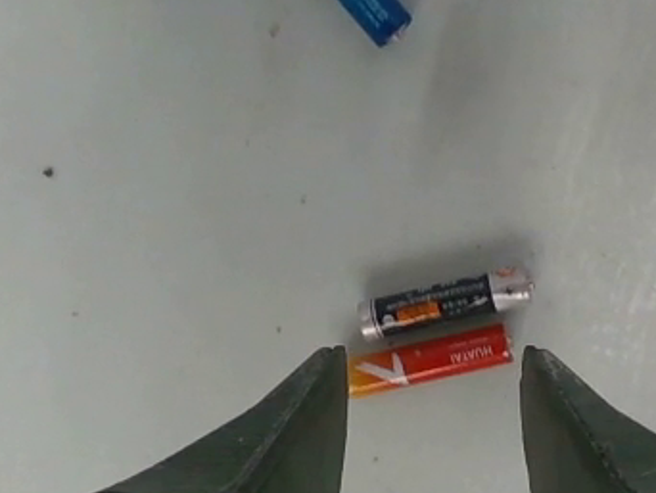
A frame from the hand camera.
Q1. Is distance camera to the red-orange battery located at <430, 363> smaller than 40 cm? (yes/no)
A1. yes

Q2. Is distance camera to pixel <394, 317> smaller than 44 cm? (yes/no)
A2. yes

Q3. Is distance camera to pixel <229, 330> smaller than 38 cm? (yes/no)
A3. yes

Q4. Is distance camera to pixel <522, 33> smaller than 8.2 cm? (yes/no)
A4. no

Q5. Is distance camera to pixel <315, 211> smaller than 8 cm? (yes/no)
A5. no

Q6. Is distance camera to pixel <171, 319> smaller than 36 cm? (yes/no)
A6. yes

